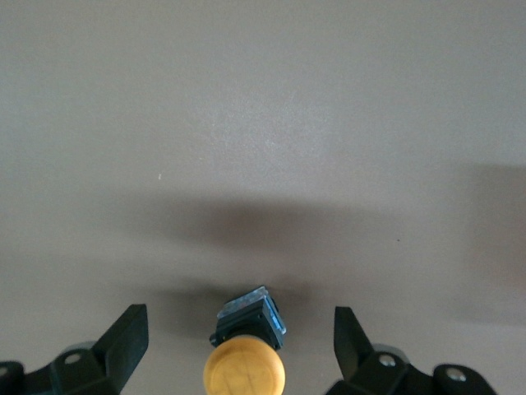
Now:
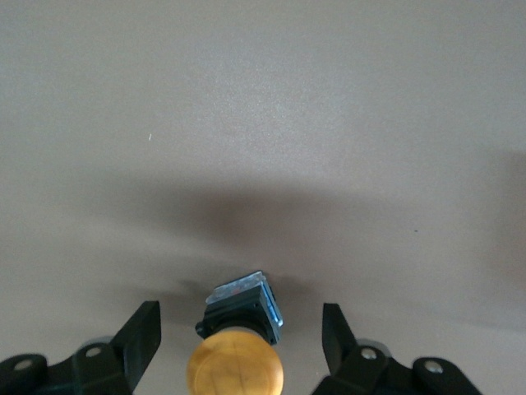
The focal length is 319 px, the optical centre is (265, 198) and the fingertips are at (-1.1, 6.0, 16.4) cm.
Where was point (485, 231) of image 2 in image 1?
[460, 236]
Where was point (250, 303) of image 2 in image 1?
[255, 314]
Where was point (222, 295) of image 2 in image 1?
[231, 309]
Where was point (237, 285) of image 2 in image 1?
[244, 300]
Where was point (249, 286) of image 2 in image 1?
[254, 300]
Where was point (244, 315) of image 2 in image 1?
[250, 325]
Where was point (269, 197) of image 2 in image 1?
[267, 217]
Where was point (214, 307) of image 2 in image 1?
[225, 320]
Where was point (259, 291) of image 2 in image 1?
[262, 304]
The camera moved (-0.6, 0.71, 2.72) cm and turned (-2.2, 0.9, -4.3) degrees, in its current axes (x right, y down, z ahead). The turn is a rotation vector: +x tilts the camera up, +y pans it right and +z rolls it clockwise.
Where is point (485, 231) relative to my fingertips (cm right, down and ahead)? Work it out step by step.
Same point in image 1: (460, 236)
Lens distortion: small
Without the rotation = (460, 236) rotated by (2.2, -0.9, 4.3) degrees = (449, 237)
Shift in x = 449 - 485 = -36 px
Pixels from centre = 449 - 265 = 184 px
Depth = (focal length * move right - pixels from centre * move ahead) / shift = (319 * (-0.6) - 184 * 2.72) / (-36) = (-191.4 - 500.48) / (-36) = -691.88 / (-36) = 19.2 cm
Right of the camera ~ 13.4 cm
Down from the camera ~ 2.0 cm
From the fingertips = (right, down, depth) - fingertips = (13.4, 2.0, 19.2) - (-1.1, 6.0, 16.4) = (14.5, -4.0, 2.8) cm
Between the fingers? no
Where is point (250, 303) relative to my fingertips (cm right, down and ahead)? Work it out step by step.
Same point in image 1: (255, 314)
Lens distortion: small
Without the rotation = (255, 314) rotated by (2.2, -0.9, 4.3) degrees = (242, 299)
Shift in x = 242 - 250 = -8 px, too small to triangulate
Estimated depth ~ 15.7 cm
Right of the camera = (x - centre x) * depth / focal length = (250 - 265) * 15.7 / 319 = -0.7 cm
Down from the camera = (y - centre y) * depth / focal length = (303 - 198) * 15.7 / 319 = 5.2 cm
From the fingertips = (right, down, depth) - fingertips = (-0.7, 5.2, 15.7) - (-1.1, 6.0, 16.4) = (0.4, -0.8, -0.7) cm
Between the fingers? yes
